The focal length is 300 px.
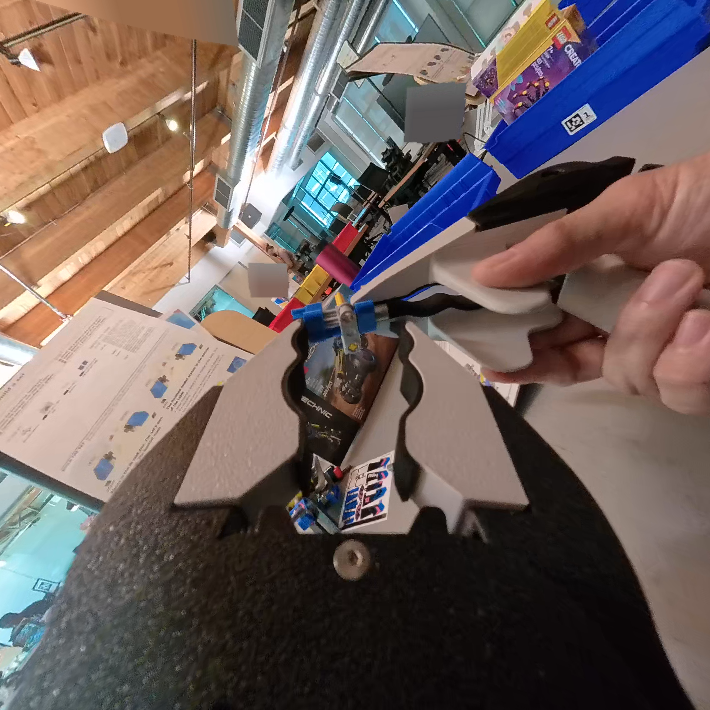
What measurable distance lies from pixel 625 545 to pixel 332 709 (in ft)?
0.622

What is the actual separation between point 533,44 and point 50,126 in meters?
3.959

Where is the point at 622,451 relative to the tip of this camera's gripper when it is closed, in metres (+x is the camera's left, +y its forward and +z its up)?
(-0.159, 0.025, -0.072)

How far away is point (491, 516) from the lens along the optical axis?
6.0cm

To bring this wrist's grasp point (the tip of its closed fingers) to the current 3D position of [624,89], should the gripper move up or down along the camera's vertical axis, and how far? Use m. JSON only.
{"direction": "up", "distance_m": 0.386}

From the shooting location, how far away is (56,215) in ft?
11.382

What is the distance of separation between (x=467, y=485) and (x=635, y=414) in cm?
18.9

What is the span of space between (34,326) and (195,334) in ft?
17.933

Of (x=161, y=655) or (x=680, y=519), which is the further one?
(x=680, y=519)

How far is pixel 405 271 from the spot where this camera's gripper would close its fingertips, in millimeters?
37

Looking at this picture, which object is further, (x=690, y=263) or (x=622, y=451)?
(x=622, y=451)

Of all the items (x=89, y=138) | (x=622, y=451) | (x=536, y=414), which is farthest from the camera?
(x=89, y=138)

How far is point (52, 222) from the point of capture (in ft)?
11.398

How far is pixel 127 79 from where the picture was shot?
298.6cm

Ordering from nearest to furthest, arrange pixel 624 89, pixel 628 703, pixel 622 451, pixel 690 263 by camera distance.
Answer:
pixel 628 703
pixel 690 263
pixel 622 451
pixel 624 89

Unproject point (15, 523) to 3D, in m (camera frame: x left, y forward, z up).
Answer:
(4.261, 3.741, -2.120)

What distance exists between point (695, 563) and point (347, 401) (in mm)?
354

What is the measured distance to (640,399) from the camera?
186mm

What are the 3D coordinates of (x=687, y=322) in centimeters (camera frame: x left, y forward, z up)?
(-10.8, 9.7, 1.1)

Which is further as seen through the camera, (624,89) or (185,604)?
(624,89)

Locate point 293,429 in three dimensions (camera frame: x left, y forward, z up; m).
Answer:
(0.016, 0.079, -0.020)

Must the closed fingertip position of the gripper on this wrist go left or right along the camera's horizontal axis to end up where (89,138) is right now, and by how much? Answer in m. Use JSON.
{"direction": "left", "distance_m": 2.454}

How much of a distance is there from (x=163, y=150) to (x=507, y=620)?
5.800m

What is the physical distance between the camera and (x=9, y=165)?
2.448m

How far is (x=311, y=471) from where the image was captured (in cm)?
38.4

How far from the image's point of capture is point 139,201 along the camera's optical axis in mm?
3985

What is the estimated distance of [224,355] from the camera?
527mm
